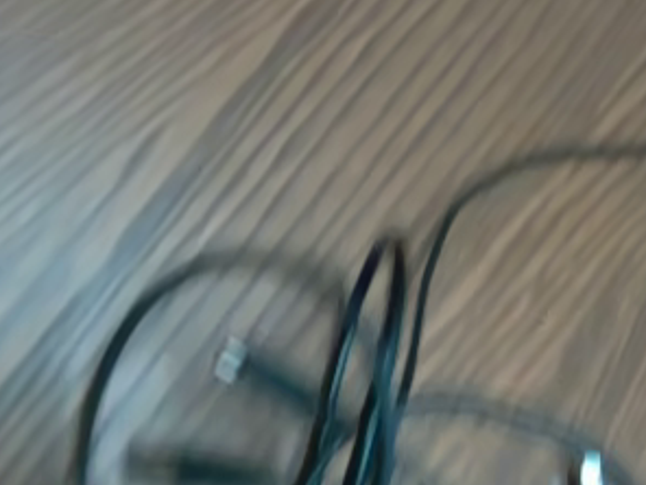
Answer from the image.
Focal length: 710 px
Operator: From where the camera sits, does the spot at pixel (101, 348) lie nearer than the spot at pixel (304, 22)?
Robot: Yes.
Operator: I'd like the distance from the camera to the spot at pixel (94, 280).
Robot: 227 millimeters.
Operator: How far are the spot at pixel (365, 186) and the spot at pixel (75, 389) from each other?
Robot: 126 millimeters.
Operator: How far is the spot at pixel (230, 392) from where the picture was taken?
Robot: 235 millimeters.
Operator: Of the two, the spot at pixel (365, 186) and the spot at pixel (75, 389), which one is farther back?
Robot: The spot at pixel (365, 186).
